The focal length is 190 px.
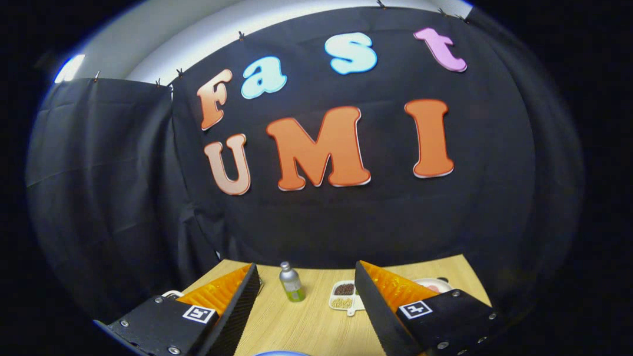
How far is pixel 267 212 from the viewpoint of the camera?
33.77 inches

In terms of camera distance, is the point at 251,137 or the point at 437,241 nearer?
the point at 437,241

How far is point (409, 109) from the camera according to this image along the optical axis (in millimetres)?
553

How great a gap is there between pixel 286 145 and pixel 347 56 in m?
0.462

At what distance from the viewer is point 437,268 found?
522mm

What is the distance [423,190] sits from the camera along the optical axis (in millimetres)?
604

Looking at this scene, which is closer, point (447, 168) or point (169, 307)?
point (169, 307)

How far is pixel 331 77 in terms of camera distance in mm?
605

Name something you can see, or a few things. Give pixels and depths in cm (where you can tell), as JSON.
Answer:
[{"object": "green label", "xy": [291, 283], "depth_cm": 48.7}, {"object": "white handle", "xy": [172, 292]}, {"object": "wooden table", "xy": [306, 327], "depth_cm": 38.8}]

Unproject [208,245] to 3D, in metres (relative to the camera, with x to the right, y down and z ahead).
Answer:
(-0.718, 0.509, 1.076)

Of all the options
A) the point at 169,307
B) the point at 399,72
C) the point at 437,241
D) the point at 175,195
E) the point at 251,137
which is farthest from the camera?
the point at 175,195

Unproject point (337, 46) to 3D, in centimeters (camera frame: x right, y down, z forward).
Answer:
(8.8, -57.1, 56.0)

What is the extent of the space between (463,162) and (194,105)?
1356mm

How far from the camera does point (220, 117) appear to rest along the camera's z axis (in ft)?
2.755

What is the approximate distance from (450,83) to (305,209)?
80.3cm

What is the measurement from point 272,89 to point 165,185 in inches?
36.30

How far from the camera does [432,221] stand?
612 mm

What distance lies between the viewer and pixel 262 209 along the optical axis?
0.865m
